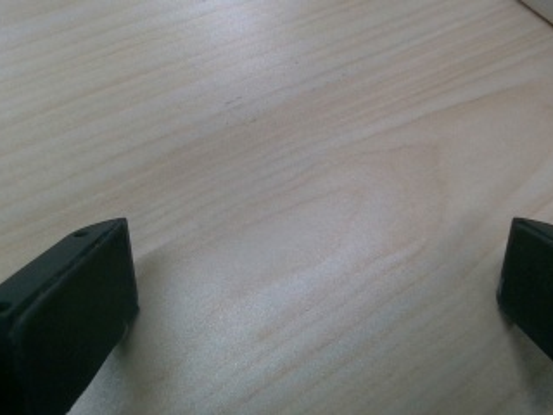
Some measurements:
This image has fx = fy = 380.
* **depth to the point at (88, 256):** 7.9 centimetres
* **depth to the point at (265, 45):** 18.6 centimetres
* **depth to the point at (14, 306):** 6.0 centimetres
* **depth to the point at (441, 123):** 16.7 centimetres
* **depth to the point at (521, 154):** 16.1 centimetres
